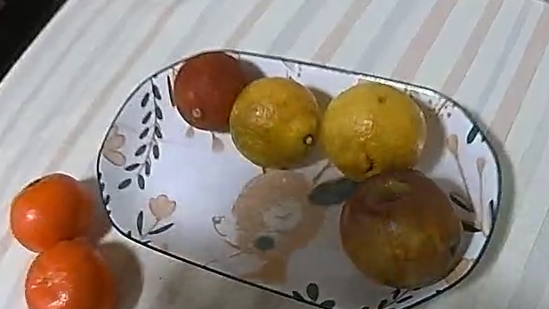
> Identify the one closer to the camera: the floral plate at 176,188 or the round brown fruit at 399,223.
Closer: the round brown fruit
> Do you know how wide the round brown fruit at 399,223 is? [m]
Around 0.062 meters, I'd say.
